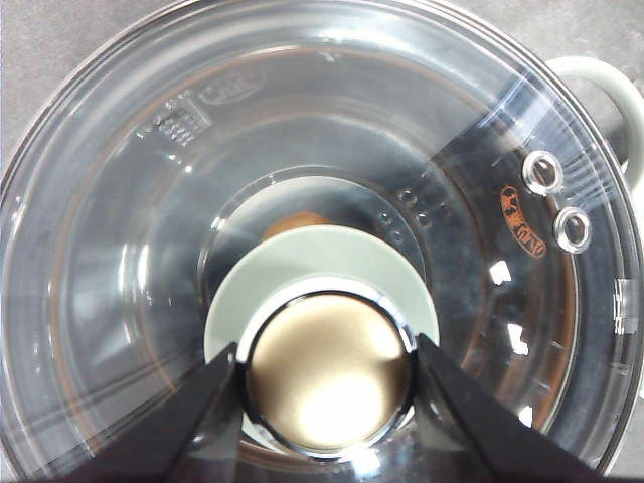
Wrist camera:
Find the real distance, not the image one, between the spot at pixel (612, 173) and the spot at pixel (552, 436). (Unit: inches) 4.2 inches
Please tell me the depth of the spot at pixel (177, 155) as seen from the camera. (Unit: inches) 8.4 inches
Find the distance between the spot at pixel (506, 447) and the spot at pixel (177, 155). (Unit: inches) 7.3 inches
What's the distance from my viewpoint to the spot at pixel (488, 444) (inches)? 3.0 inches
